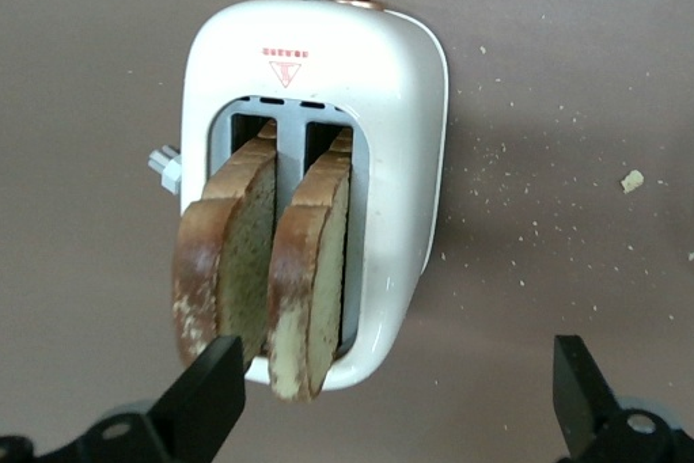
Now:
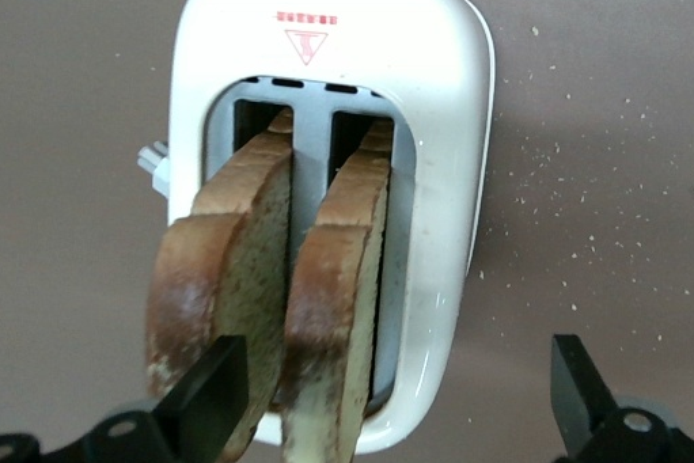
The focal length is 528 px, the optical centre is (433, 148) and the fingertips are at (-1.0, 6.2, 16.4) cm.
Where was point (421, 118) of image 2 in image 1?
[372, 127]
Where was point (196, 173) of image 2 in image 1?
[203, 170]
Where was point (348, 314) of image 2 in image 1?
[312, 264]
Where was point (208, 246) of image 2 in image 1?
[214, 220]
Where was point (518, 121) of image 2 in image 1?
[470, 125]
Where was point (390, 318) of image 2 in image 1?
[353, 281]
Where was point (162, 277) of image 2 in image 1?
[182, 241]
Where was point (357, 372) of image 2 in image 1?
[326, 317]
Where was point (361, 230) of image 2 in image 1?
[324, 208]
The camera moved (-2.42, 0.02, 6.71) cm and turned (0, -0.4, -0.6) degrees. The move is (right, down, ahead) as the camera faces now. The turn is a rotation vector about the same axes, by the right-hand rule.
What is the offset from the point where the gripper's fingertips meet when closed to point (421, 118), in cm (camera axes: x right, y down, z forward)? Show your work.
Same point in image 1: (372, 127)
Lens distortion: small
With the camera's turn undone = (372, 127) rotated by (0, 0.4, 0.6) degrees = (376, 126)
Parallax in x = 376 - 421 = -45 px
Pixels from centre = 376 - 433 = -57 px
Depth = (focal length * move right - pixels from centre * move ahead) / parallax = (528 * (-2.42) - (-57) * 6.71) / (-45) = (-1277.76 - (-382.47)) / (-45) = -895.29 / (-45) = 19.9 cm
Right of the camera = (x - centre x) * depth / focal length = (421 - 433) * 19.9 / 528 = -0.5 cm
Down from the camera = (y - centre y) * depth / focal length = (118 - 148) * 19.9 / 528 = -1.1 cm
Offset = (right, down, depth) - fingertips = (-0.5, -1.1, 19.9) - (-1.0, 6.2, 16.4) = (0.5, -7.3, 3.5) cm
Between the fingers? no
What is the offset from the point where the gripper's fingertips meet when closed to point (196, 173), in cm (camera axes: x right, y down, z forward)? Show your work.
Same point in image 1: (203, 170)
Lens distortion: small, but the parallax is too slight for a reliable depth
Depth: about 21.8 cm
Right of the camera = (x - centre x) * depth / focal length = (196 - 433) * 21.8 / 528 = -9.8 cm
Down from the camera = (y - centre y) * depth / focal length = (173 - 148) * 21.8 / 528 = 1.0 cm
Offset = (right, down, depth) - fingertips = (-9.8, 1.0, 21.8) - (-1.0, 6.2, 16.4) = (-8.8, -5.2, 5.4) cm
Between the fingers? no
